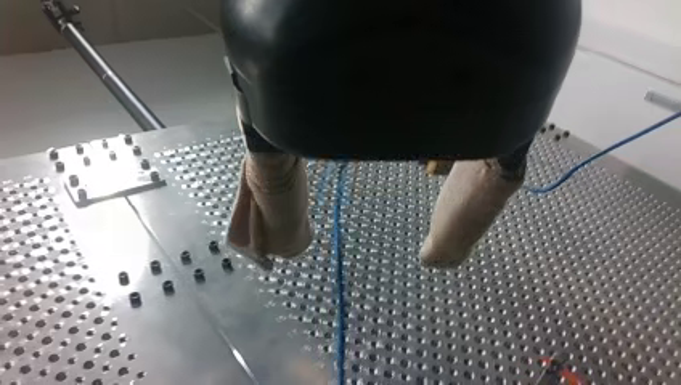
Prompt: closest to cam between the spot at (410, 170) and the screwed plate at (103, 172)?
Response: the screwed plate at (103, 172)

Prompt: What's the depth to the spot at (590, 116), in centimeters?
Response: 126.8 cm

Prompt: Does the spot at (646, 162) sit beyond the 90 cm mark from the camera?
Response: yes

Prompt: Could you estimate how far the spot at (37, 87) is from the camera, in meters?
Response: 2.111 m

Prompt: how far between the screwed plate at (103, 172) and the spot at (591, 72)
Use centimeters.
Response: 116.6 cm

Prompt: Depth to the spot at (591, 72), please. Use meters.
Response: 1.244 m

